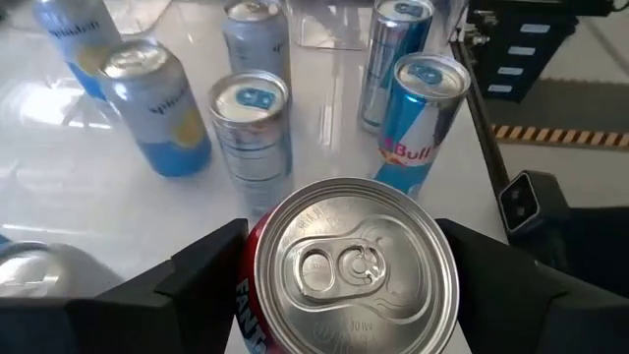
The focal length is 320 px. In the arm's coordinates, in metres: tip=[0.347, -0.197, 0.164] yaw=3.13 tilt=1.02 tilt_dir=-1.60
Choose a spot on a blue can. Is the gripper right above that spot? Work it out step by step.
Blue can: pixel (430, 83)
Going straight down, the gripper lands at: (346, 235)
Offset right in the image ≈ 0.068 m
Offset up in the image ≈ 0.134 m
Image right, in the arm's axes = (cos(yaw), sin(yaw)) = (cos(3.13), sin(3.13)) = (-1.000, 0.012)
Image up, in the arm's axes = (-sin(yaw), cos(yaw)) = (-0.012, -1.000)
Move = offset right × image right + offset up × image up = 0.068 × (-1.000, 0.012) + 0.134 × (-0.012, -1.000) = (-0.070, -0.133) m
New position = tip + move = (0.347, -0.197) + (-0.070, -0.133) = (0.277, -0.330) m
Distance to move = √((-0.070)² + (-0.133)²) = 0.150 m
Lined up (within 0.02 m)? 0.150 ≥ 0.02, so no
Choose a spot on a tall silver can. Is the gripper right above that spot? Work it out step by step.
Tall silver can: pixel (257, 24)
Going straight down, the gripper lands at: (346, 235)
Offset right in the image ≈ -0.064 m
Offset up in the image ≈ 0.235 m
Image right, in the arm's axes = (cos(yaw), sin(yaw)) = (cos(3.13), sin(3.13)) = (-1.000, 0.012)
Image up, in the arm's axes = (-sin(yaw), cos(yaw)) = (-0.012, -1.000)
Move = offset right × image right + offset up × image up = -0.064 × (-1.000, 0.012) + 0.235 × (-0.012, -1.000) = (0.061, -0.236) m
New position = tip + move = (0.347, -0.197) + (0.061, -0.236) = (0.408, -0.433) m
Distance to move = √(0.061² + (-0.236)²) = 0.244 m
Lined up (within 0.02 m)? 0.244 ≥ 0.02, so no
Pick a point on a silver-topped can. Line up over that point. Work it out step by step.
Silver-topped can: pixel (250, 94)
Going straight down, the gripper lands at: (346, 235)
Offset right in the image ≈ -0.053 m
Offset up in the image ≈ 0.119 m
Image right, in the arm's axes = (cos(yaw), sin(yaw)) = (cos(3.13), sin(3.13)) = (-1.000, 0.012)
Image up, in the arm's axes = (-sin(yaw), cos(yaw)) = (-0.012, -1.000)
Move = offset right × image right + offset up × image up = -0.053 × (-1.000, 0.012) + 0.119 × (-0.012, -1.000) = (0.052, -0.120) m
New position = tip + move = (0.347, -0.197) + (0.052, -0.120) = (0.399, -0.317) m
Distance to move = √(0.052² + (-0.120)²) = 0.131 m
Lined up to begin with (within 0.02 m)? 0.131 ≥ 0.02, so no
